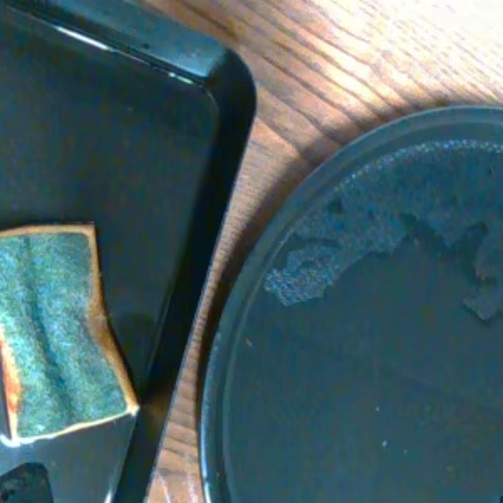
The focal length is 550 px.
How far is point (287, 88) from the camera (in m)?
0.298
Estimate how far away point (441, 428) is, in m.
0.343
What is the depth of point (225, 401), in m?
0.288
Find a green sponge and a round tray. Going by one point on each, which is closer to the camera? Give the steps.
Green sponge: pixel (34, 262), depth ≈ 23.7 cm
Round tray: pixel (448, 346), depth ≈ 34.2 cm
Comparison: 23.7 < 34.2
Closer to the camera: green sponge
